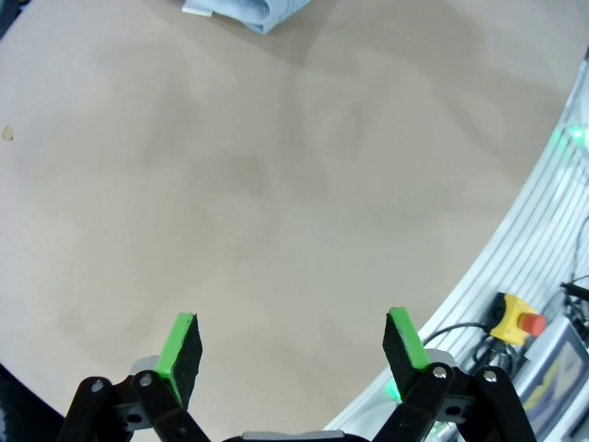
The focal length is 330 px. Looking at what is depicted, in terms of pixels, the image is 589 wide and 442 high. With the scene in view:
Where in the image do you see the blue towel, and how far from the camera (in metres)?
(242, 12), 0.270 metres

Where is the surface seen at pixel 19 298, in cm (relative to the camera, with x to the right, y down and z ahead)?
(-30.6, 8.1, 27.6)

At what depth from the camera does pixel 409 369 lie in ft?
0.342

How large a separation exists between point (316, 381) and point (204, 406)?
0.129 m

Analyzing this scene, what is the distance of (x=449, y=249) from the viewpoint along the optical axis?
1.139 ft

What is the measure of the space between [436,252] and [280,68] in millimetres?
251

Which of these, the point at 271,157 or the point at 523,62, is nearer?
the point at 271,157

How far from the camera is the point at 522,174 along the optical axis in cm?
35.2

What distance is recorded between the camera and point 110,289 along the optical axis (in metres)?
0.294

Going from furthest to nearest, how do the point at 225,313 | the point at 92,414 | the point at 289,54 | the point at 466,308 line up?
the point at 466,308
the point at 225,313
the point at 289,54
the point at 92,414

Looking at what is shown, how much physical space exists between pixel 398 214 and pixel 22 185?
0.394 meters

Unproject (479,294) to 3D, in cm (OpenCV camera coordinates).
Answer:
(32.8, 12.0, 52.4)

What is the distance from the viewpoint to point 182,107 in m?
0.281

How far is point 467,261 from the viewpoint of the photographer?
0.354m

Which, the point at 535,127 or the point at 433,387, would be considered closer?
the point at 433,387

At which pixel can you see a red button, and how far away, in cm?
(534, 324), 44.2 cm

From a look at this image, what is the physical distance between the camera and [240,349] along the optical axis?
32.5 centimetres

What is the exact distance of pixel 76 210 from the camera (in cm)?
27.8

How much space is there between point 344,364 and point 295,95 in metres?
0.285
